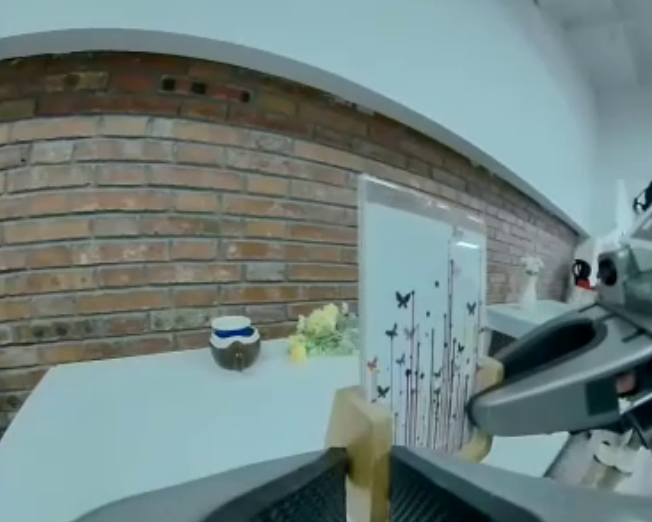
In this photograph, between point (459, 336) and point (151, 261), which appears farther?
point (151, 261)

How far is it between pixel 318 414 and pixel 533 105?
1.731 metres

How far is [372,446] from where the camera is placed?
0.293 ft

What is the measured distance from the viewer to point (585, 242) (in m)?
1.963

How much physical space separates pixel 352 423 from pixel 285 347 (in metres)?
0.553

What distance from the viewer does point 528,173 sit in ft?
3.759

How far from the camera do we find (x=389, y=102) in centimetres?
74.2

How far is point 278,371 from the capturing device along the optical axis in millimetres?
496

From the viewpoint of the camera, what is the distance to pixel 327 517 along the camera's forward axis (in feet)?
0.250

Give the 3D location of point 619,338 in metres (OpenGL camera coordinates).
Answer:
(0.154, -0.033, -0.088)

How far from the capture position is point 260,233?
746mm

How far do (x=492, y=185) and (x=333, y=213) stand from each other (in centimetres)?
92.9

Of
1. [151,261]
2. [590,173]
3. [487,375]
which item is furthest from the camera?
[590,173]

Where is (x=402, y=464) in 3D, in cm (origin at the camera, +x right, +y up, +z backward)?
(2.7, -7.6, -8.0)

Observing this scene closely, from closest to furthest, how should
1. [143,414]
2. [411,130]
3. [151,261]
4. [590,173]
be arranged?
[143,414], [151,261], [411,130], [590,173]

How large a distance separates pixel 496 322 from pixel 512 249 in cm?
50.7

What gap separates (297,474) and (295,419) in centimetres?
31.3

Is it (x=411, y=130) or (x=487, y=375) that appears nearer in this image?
(x=487, y=375)

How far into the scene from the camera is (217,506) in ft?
0.178

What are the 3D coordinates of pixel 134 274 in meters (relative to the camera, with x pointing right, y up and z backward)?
(-0.469, -0.015, -0.610)

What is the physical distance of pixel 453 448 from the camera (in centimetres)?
10.8

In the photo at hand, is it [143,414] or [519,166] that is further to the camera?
[519,166]

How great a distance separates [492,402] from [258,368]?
47.9cm
